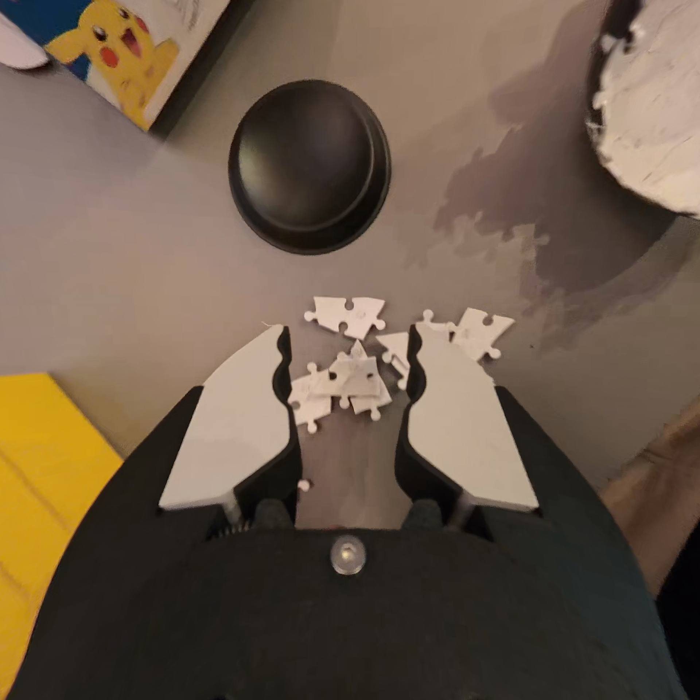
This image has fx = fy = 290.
From where this photo was taken, how far away is the spot at (35,436)? Use cm. Format: JSON

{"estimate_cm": 16}

Tell which is farther away: the spot at (11,425) or the spot at (269,490). Format: JSON

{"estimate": "spot at (11,425)"}

At what distance from the camera does the spot at (689,515) appear? Use cm. Format: JSON

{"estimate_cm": 17}

Is the separation between the spot at (646,391) and the camera under 30 centimeters? Format: JSON

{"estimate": true}

Find the real distance, not the image one, between the spot at (269,490) and the spot at (566,538). Use cm. Format: JSON

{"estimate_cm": 6}

Camera-to-spot at (479,152) range? Use cm. Format: JSON

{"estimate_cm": 16}

Could you estimate how far the spot at (566,538) is from the camera? Use cm. Format: JSON

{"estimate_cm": 5}

Can you estimate how far the spot at (689,515) is from the spot at (35,436)? Use cm. Format: JSON

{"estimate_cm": 37}

